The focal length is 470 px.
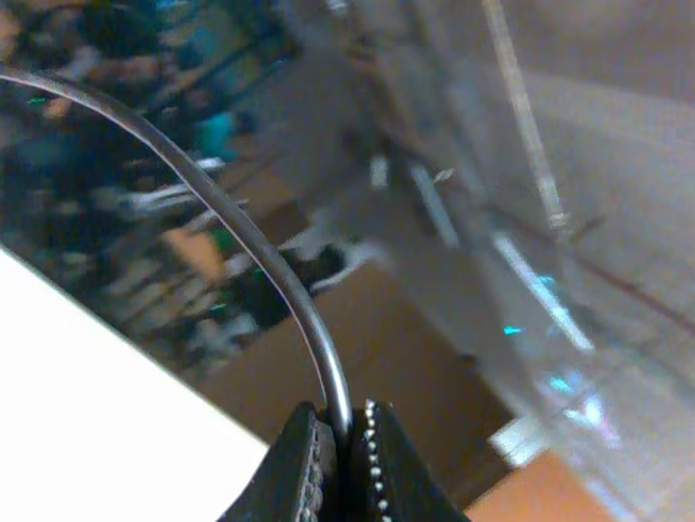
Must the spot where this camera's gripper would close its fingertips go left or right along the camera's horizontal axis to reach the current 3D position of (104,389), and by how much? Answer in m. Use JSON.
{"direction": "left", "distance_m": 0.268}

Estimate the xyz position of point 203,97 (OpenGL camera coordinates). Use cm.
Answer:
(-76.3, 86.2, -247.6)

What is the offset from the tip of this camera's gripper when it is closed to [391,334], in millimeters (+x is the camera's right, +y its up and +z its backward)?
(129, -178, -1270)

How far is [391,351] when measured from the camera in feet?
4.34

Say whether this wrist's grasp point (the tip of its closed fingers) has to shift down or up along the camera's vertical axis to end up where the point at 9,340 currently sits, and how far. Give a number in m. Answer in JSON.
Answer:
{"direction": "down", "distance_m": 0.043}

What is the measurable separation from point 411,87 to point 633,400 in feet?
7.51

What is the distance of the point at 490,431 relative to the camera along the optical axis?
106.9 cm

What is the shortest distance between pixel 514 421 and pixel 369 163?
96.93 inches

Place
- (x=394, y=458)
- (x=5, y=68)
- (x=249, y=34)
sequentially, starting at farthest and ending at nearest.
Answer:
(x=249, y=34)
(x=5, y=68)
(x=394, y=458)

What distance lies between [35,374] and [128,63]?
2.22 metres

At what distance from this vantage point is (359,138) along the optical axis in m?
3.21

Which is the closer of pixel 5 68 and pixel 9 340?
pixel 5 68

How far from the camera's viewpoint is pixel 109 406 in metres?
0.53

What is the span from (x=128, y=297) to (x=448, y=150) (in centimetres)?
211.3

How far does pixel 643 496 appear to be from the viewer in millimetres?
2793

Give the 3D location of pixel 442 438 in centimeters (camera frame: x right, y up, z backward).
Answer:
(22.1, -41.5, -109.9)

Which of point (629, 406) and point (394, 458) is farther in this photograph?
point (629, 406)

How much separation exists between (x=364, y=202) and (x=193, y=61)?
56.48 inches

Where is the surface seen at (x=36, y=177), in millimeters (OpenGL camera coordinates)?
(-1348, 361, -2016)

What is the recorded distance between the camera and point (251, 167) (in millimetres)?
3066

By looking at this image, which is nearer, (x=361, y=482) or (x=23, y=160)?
(x=361, y=482)

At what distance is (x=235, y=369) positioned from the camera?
1577 millimetres

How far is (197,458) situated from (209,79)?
7.468 ft

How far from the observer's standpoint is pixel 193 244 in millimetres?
2474

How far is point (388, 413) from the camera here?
0.09 metres

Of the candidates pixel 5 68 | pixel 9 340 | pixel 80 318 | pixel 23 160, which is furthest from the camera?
pixel 23 160

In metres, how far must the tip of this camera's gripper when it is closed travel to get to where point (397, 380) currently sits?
1.20
